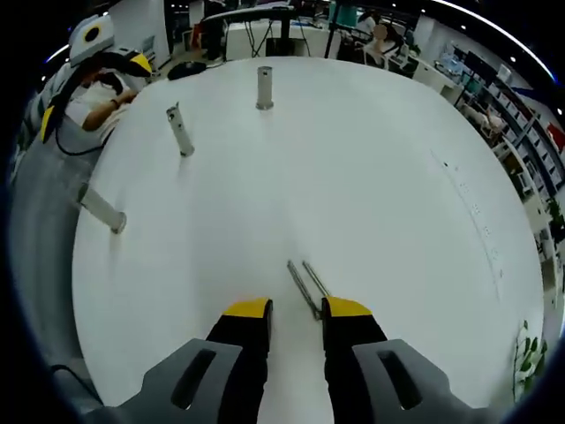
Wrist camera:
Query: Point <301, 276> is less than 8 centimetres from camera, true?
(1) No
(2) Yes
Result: 1
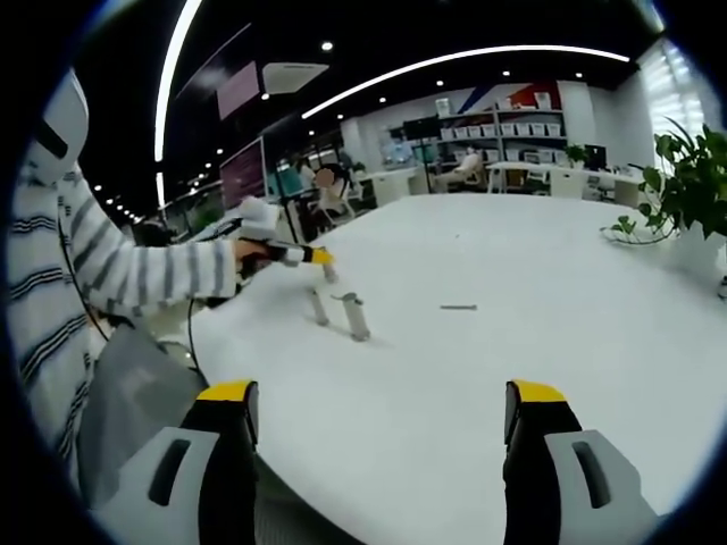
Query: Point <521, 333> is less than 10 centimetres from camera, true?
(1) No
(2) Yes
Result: 1
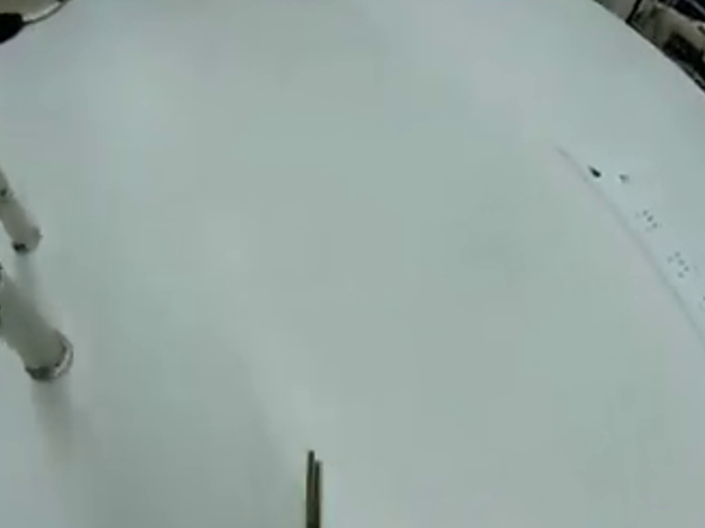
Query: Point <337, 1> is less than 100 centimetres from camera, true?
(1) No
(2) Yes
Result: 2
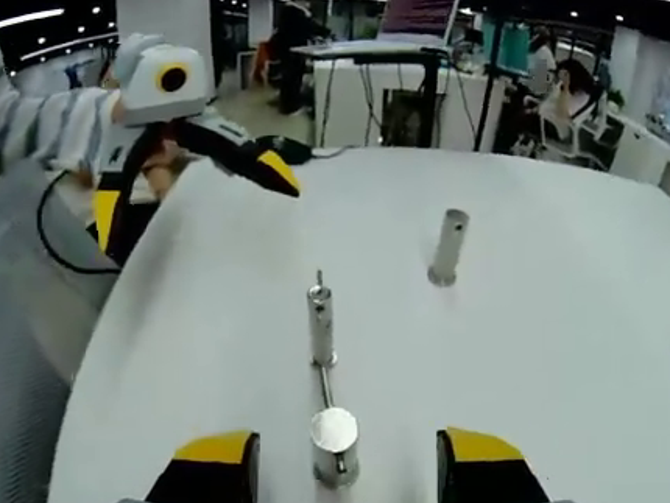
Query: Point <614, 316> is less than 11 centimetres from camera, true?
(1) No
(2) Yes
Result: 1
